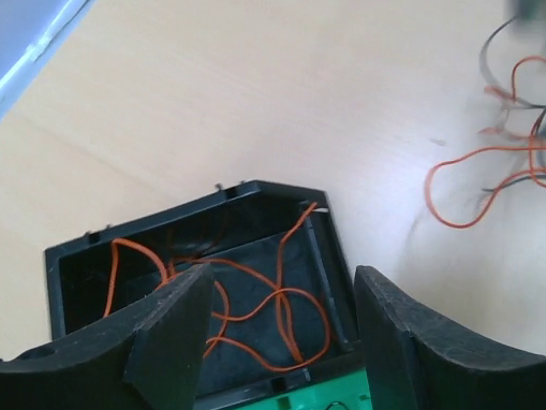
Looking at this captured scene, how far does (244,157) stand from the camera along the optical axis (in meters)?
0.35

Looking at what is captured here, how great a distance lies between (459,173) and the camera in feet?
1.02

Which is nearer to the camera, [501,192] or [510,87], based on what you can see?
[501,192]

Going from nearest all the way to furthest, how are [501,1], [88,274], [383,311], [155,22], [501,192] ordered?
[383,311], [88,274], [501,192], [501,1], [155,22]

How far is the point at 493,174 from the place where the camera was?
0.31 m

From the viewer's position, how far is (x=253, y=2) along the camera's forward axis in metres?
0.40

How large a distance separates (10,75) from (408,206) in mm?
400

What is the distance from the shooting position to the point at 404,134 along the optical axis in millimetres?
330

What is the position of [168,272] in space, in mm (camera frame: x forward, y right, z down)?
(316, -77, 50)

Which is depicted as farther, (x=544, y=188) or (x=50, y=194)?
(x=50, y=194)

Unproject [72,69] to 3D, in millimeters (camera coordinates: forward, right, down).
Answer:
(417, -190, -129)

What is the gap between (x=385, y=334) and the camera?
98mm

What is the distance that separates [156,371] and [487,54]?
358mm

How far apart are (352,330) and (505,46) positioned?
0.27 metres

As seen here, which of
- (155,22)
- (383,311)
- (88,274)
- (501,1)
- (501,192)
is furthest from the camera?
(155,22)

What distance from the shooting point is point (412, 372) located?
0.245 feet

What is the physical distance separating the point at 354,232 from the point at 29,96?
333 millimetres

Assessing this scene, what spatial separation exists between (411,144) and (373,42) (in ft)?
0.34

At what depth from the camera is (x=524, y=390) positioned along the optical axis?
0.141 ft

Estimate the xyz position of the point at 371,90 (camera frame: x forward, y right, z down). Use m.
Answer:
(0.349, 0.082, -0.095)

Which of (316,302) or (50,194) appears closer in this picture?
(316,302)

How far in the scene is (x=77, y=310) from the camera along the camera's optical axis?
0.26 m

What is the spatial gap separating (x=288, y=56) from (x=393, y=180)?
14.8 cm
